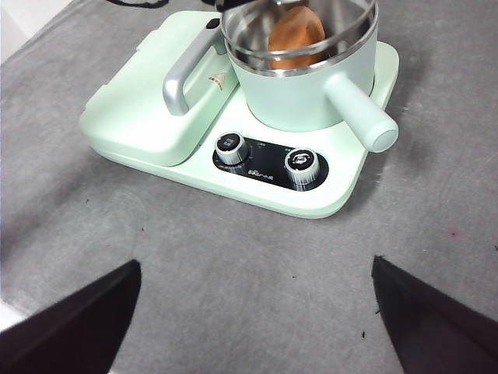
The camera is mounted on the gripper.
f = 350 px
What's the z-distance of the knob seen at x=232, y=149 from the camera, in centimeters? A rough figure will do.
It's 38 cm away.
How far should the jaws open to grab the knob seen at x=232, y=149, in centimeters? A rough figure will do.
It's about 3 cm across.
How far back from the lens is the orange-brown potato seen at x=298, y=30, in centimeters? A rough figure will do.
About 36 cm from the camera.
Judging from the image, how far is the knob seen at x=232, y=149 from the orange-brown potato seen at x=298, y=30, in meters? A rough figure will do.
It's about 0.14 m.
